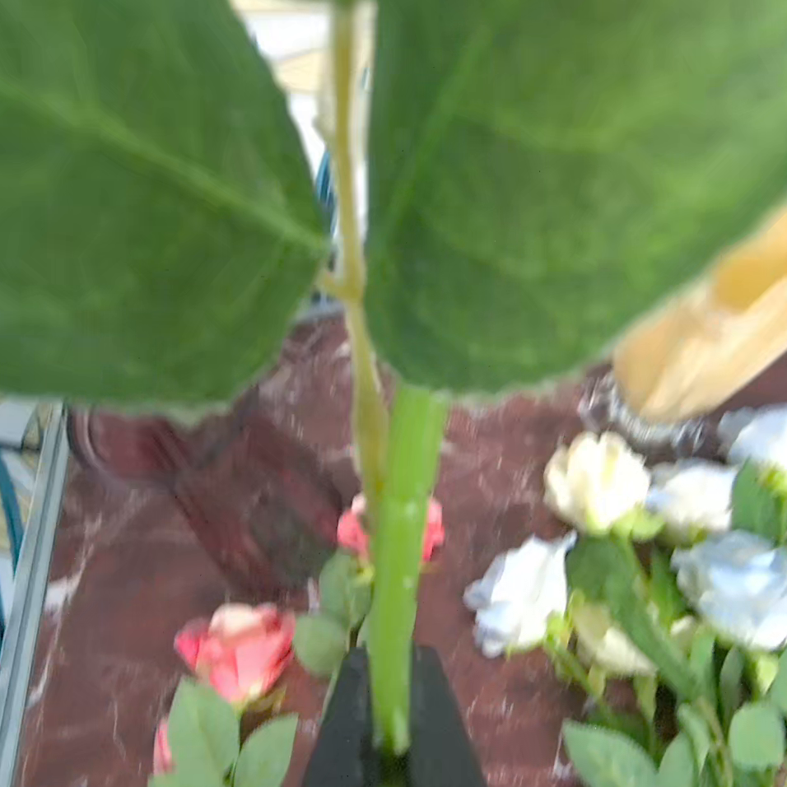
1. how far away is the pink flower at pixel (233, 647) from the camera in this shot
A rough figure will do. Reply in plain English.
The pink flower at pixel (233, 647) appears at a camera distance of 36 cm.
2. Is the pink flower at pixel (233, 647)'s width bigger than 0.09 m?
no
